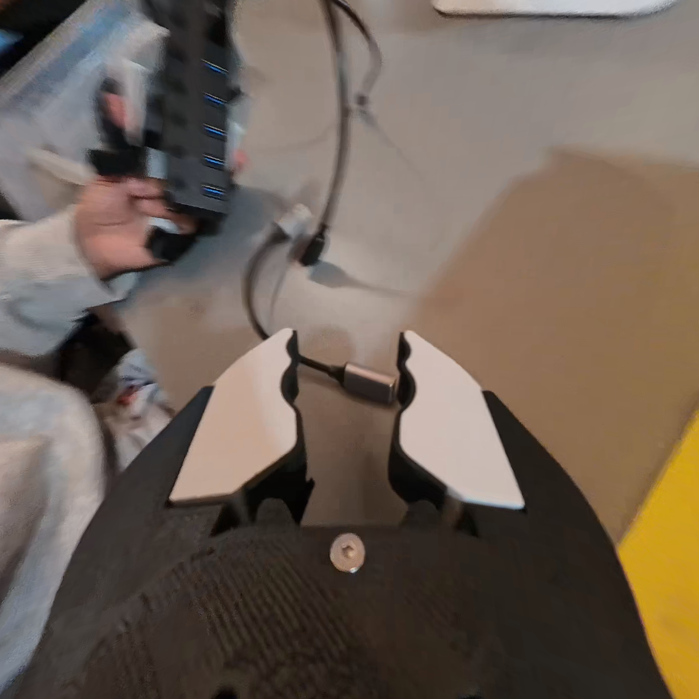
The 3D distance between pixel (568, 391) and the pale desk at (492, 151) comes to 7.6 inches.
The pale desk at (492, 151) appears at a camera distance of 9.1 inches.
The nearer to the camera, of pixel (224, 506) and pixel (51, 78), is pixel (224, 506).
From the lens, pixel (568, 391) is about 6.0 inches away.
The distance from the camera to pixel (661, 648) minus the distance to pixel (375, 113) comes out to -7.3 inches.
